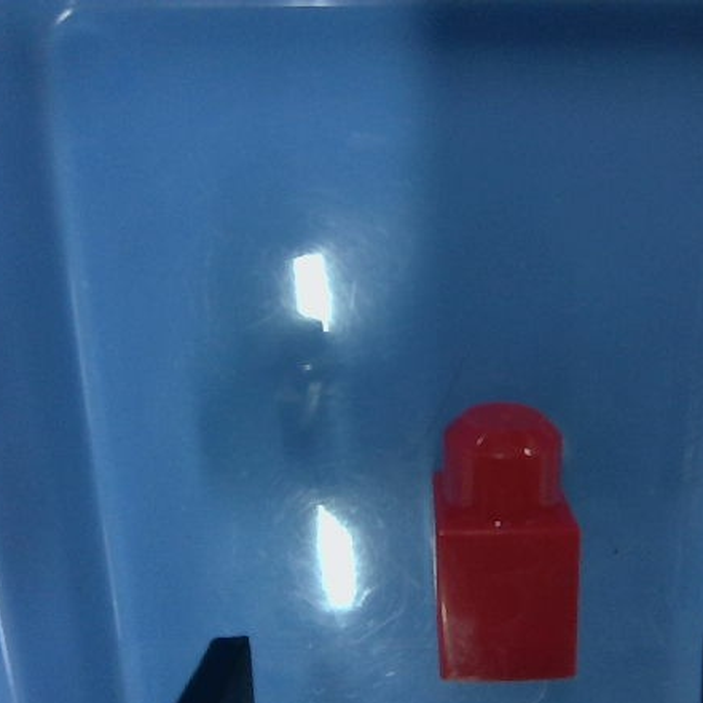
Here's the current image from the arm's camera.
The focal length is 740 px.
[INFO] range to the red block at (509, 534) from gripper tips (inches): 1
